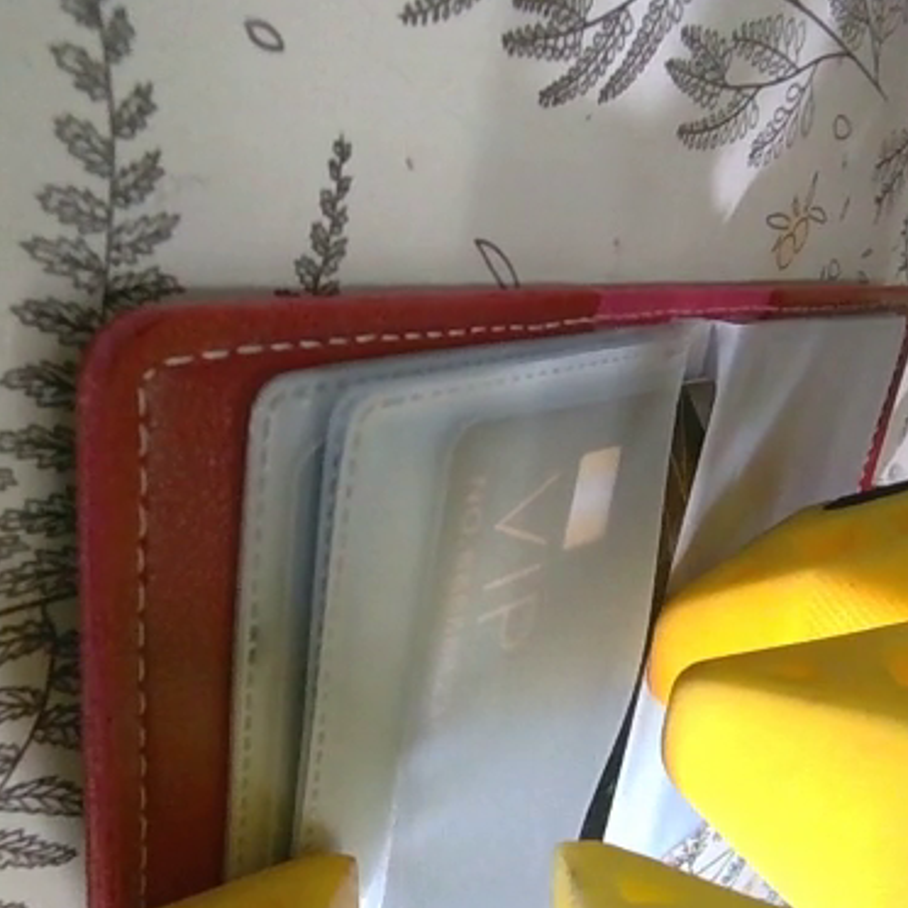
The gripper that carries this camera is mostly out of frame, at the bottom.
Prompt: pointing line of jaws within 4 centimeters of the pale credit card @ (501, 545)
Write 1 for yes and 0 for no.
Response: 1

Prompt: how much further forward from the gripper tips to the pale credit card @ (501, 545)
(Unit: cm)
Response: approx. 1.9 centimeters

